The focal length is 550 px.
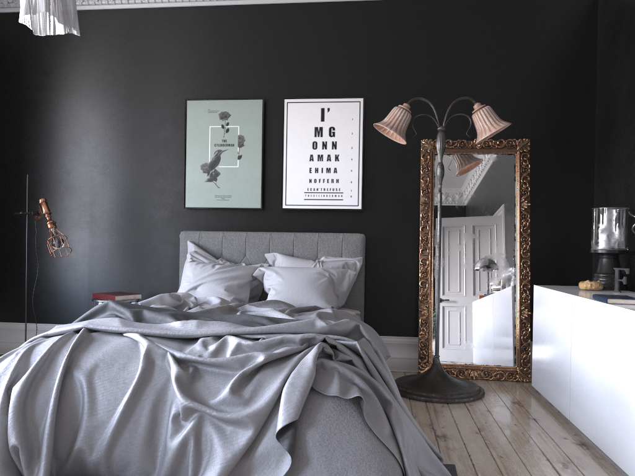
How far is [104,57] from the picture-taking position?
5547 millimetres

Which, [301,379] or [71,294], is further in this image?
[71,294]

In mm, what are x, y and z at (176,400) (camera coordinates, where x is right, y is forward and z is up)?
(-665, 2592, -716)

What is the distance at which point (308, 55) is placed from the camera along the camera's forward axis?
17.4ft

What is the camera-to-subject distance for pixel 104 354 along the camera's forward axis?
2801 millimetres

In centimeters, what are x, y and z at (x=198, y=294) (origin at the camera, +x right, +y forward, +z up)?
(-100, 464, -39)

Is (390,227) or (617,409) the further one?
(390,227)

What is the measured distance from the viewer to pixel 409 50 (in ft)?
17.1

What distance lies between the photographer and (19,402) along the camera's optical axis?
100 inches

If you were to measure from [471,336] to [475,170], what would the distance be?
1531 millimetres

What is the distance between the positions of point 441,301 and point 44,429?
137 inches

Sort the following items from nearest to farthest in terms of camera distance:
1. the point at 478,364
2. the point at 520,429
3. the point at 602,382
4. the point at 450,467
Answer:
the point at 450,467 < the point at 602,382 < the point at 520,429 < the point at 478,364

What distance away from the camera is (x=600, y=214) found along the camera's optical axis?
4.17m

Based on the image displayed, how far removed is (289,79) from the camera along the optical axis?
5332 millimetres

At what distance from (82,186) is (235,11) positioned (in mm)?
2330

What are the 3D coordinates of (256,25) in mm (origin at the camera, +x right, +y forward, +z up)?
(-596, 5364, 2179)

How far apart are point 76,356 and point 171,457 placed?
0.77 metres

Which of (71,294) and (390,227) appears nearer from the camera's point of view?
(390,227)

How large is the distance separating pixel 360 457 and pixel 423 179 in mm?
3265

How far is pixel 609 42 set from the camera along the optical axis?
473cm

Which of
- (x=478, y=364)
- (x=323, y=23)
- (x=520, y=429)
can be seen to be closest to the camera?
(x=520, y=429)

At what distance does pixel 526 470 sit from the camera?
2934 mm

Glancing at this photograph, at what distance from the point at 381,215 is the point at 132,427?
10.7 ft
